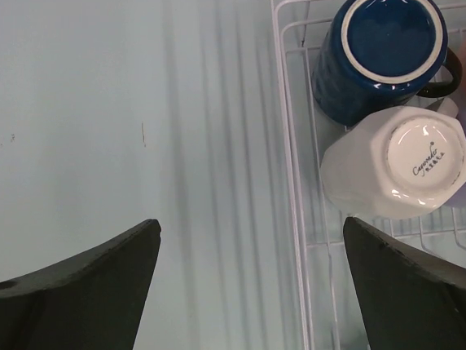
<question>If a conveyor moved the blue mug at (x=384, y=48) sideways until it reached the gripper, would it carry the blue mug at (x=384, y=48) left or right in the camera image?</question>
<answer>Left</answer>
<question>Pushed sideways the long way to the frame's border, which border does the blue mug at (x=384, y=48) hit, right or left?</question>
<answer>Left</answer>
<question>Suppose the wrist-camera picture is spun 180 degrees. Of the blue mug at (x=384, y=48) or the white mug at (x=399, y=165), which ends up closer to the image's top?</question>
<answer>The white mug</answer>
